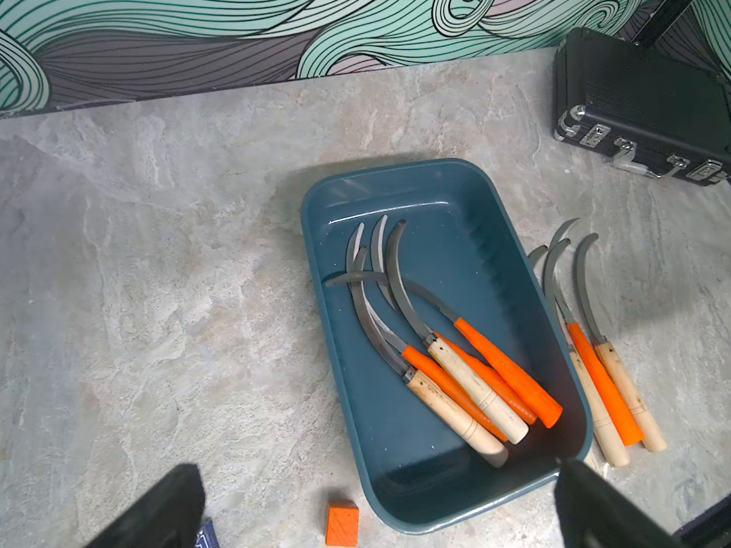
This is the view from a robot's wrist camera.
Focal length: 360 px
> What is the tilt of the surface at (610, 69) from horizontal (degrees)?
0 degrees
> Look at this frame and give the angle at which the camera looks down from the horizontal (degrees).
68 degrees
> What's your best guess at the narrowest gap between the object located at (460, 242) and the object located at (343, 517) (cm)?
1.2 centimetres
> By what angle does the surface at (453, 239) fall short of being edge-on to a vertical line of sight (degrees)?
87 degrees
